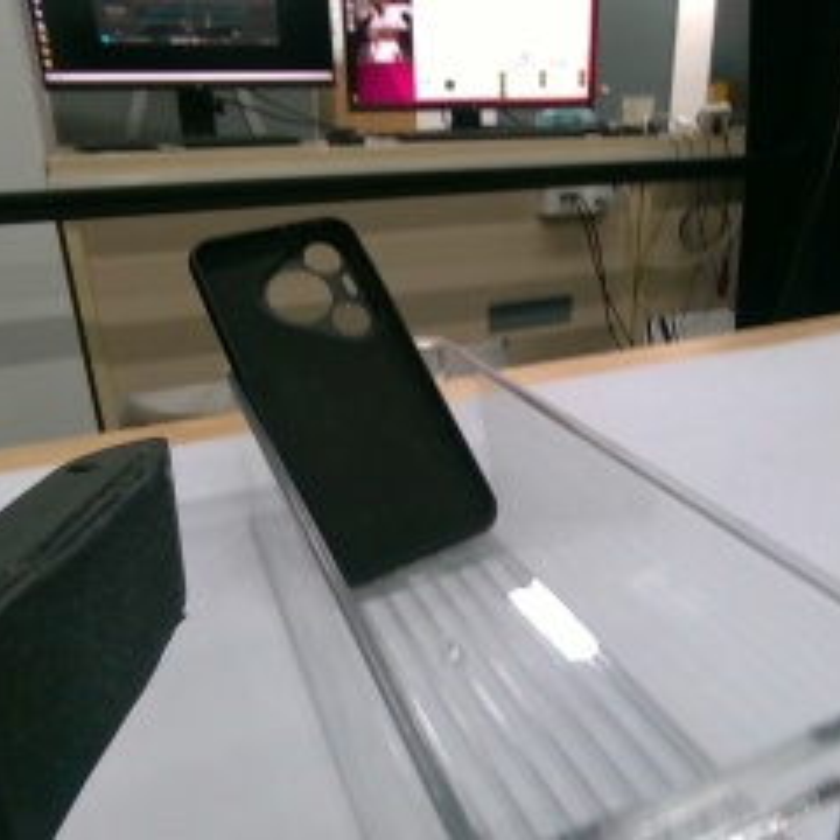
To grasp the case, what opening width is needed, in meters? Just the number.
0.079
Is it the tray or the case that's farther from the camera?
case
